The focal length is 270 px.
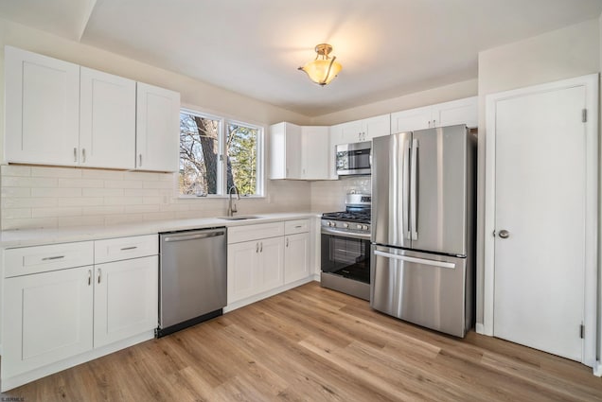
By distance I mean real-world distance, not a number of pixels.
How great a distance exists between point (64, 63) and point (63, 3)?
412 millimetres

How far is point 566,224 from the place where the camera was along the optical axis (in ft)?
6.97

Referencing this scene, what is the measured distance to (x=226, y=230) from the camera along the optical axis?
2812mm

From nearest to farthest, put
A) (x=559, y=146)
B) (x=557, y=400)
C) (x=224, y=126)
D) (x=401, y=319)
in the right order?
(x=557, y=400), (x=559, y=146), (x=401, y=319), (x=224, y=126)

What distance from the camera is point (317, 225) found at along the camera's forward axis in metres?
3.81

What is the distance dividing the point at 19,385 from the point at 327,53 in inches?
131

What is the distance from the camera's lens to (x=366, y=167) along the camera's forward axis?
11.9 feet

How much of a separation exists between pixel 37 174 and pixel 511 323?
13.7 ft

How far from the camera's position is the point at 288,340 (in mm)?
2357

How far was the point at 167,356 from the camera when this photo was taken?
211cm

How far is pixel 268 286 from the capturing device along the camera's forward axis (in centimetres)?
324

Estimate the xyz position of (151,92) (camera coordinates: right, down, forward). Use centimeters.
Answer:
(-142, -104, 259)

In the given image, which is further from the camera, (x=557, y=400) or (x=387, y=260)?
(x=387, y=260)

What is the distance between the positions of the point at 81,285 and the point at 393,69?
339 centimetres

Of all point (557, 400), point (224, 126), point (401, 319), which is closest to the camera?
point (557, 400)

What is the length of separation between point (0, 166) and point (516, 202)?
416 cm

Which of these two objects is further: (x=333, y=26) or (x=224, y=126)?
(x=224, y=126)

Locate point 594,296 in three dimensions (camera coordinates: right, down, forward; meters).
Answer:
(2.17, 0.71, 2.01)

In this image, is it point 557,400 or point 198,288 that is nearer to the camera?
point 557,400

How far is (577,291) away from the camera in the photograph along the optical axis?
2.09 meters

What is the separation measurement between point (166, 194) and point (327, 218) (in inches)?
76.8

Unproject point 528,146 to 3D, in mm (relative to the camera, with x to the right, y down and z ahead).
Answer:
(1902, -458, 2272)

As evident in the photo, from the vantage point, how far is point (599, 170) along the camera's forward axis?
199 cm
